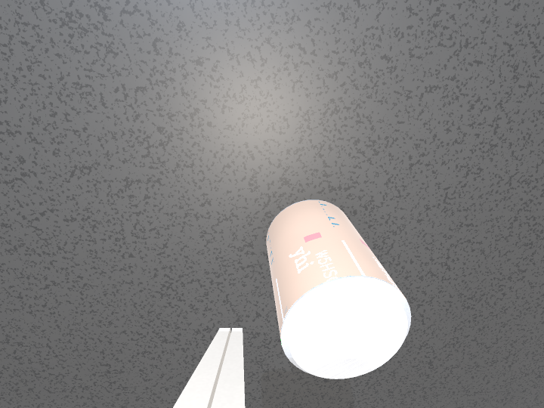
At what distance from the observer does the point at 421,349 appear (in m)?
0.340

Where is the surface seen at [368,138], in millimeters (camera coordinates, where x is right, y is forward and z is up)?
(74, 239, 50)

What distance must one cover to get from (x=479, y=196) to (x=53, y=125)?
1.113 feet

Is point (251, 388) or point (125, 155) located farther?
point (251, 388)

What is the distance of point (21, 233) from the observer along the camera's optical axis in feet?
0.798

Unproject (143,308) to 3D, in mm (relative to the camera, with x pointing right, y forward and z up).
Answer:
(-118, 283, -96)

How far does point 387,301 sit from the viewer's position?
16.1 cm

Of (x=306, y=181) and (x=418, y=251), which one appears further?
(x=418, y=251)

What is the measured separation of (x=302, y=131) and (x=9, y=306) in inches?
11.45

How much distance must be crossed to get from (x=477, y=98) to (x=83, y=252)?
0.334 meters

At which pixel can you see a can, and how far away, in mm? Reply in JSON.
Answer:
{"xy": [332, 294], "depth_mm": 156}

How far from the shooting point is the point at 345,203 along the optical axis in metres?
0.260

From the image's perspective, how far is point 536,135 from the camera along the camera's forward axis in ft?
0.825

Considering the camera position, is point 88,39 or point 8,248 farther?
point 8,248

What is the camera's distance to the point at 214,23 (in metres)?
0.199

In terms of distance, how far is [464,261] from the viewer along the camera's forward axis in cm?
29.6

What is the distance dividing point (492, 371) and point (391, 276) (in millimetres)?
208

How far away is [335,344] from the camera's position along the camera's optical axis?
17.0cm
